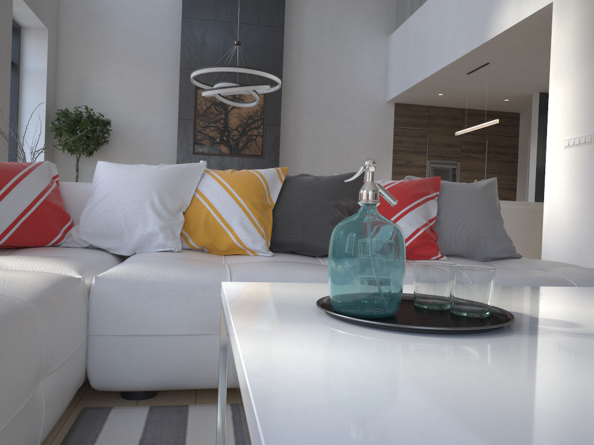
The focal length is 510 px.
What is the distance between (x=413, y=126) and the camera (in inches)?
331

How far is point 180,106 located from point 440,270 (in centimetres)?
703

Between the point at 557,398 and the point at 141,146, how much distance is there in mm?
7732

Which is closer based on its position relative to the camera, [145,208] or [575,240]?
[145,208]

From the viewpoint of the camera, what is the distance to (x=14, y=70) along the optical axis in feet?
22.5

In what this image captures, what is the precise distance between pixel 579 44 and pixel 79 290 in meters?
4.12

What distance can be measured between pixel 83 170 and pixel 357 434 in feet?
25.8

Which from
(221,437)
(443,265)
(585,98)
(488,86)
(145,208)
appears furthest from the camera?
(488,86)

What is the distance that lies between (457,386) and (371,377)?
9 centimetres

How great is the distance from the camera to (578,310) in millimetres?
1002

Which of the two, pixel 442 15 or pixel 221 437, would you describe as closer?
pixel 221 437

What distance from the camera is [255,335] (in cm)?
69

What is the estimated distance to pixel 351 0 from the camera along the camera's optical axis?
8193 millimetres

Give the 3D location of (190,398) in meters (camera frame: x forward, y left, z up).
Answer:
(1.68, 0.35, -0.57)

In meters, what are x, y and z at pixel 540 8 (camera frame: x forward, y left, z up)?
(4.51, -2.13, 1.88)

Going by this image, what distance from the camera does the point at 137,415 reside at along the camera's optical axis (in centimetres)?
149

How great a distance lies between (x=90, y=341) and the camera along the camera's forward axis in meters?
1.52

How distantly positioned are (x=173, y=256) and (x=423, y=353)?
149 centimetres

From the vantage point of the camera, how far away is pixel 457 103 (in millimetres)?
8221

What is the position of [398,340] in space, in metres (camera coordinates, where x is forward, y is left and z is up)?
(0.69, -0.14, -0.16)

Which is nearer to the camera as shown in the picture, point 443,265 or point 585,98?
point 443,265

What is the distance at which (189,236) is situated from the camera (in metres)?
2.20

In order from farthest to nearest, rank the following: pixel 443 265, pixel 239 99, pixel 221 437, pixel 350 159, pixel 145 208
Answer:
1. pixel 350 159
2. pixel 239 99
3. pixel 145 208
4. pixel 221 437
5. pixel 443 265
